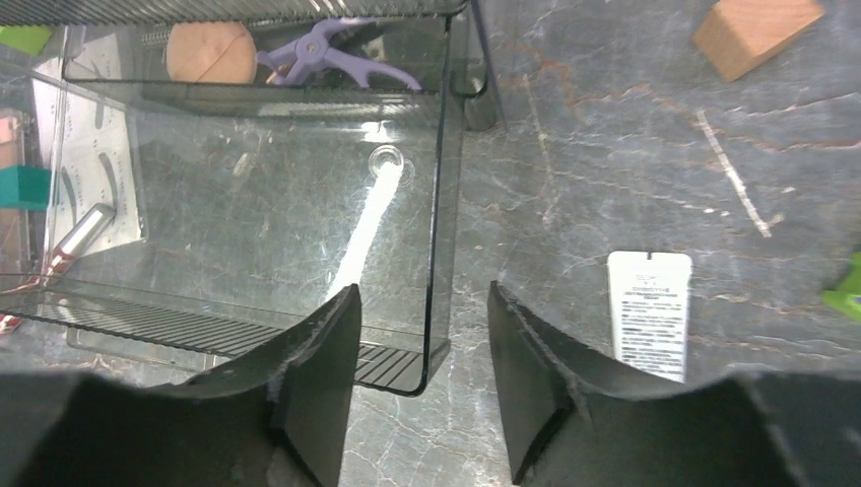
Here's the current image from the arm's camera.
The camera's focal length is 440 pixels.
How far does the teal cube at (25, 182) sit to either side of the jaws? Tell me briefly.

Just about 27.3 cm to the left.

Tell me the distance from the viewpoint to the teal cube at (25, 182). Tell me briefly.

Looks like 29.7 cm.

